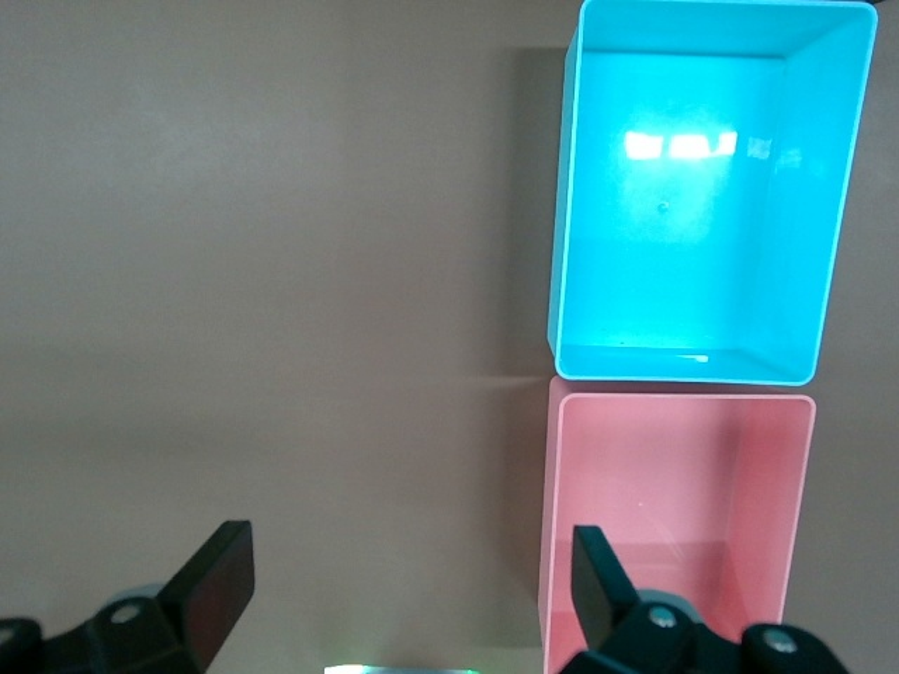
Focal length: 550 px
Q1. What vertical correction in the tool frame aligns the tool tip with the blue bin at [562, 211] (centimeters)? Use signs: + is up.
A1. +13.8

Q2. Say whether the arm needs to shift left or right to align with the blue bin at [562, 211].
A2. right

Q3. Depth reading at the blue bin at [562, 211] (centimeters)?
A3. 50.2

